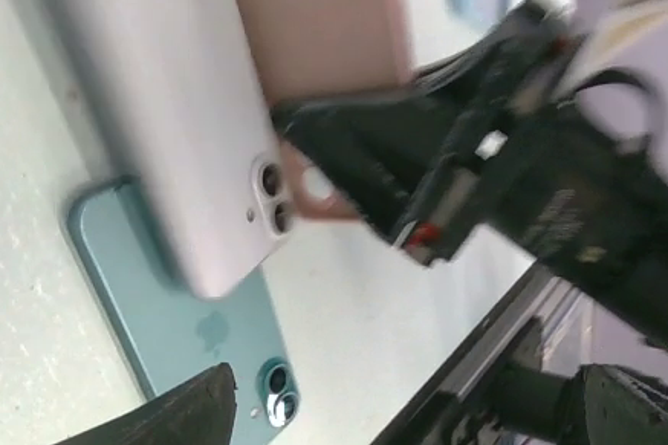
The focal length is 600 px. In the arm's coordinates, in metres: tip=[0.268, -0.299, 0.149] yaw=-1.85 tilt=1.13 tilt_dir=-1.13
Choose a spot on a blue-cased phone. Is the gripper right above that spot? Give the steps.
Blue-cased phone: at (173, 334)
Going straight down, the gripper lands at: (103, 312)
Offset right in the picture ≈ 0.027 m
Offset up in the picture ≈ -0.015 m
Picture right, in the arm's axes = (cos(yaw), sin(yaw)) = (cos(-1.85), sin(-1.85)) = (-0.276, -0.961)
Picture up, in the arm's axes = (-sin(yaw), cos(yaw)) = (0.961, -0.276)
Move = offset right × picture right + offset up × picture up = 0.027 × (-0.276, -0.961) + (-0.015) × (0.961, -0.276) = (-0.022, -0.022) m
Target = tip + move = (0.268, -0.299) + (-0.022, -0.022) = (0.246, -0.321) m
Distance to move = √((-0.022)² + (-0.022)²) = 0.031 m
Lined up (within 0.02 m)? 0.031 ≥ 0.02, so no
